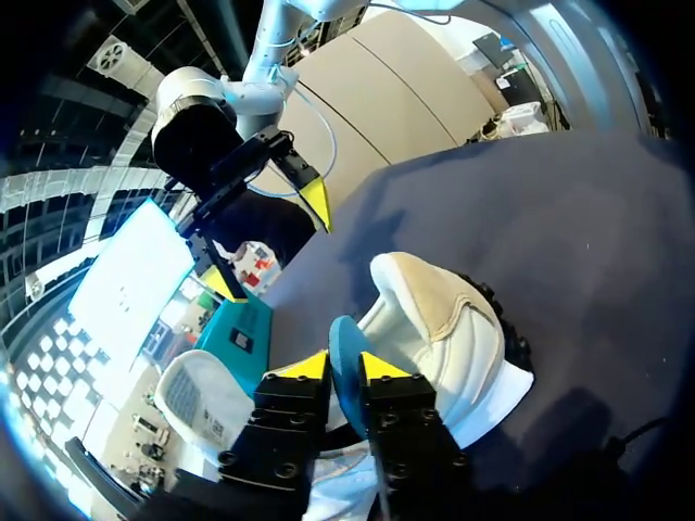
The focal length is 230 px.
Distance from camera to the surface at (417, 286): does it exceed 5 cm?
yep

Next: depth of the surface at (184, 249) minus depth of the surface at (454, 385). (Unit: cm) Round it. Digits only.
121

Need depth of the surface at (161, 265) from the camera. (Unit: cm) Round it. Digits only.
115

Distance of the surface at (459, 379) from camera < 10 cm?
yep

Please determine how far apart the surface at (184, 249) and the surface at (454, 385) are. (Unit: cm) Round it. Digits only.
167

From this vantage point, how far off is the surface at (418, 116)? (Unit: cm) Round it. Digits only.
191

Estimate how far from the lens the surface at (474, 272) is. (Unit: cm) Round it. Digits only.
20

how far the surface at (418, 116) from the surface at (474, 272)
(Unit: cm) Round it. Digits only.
238

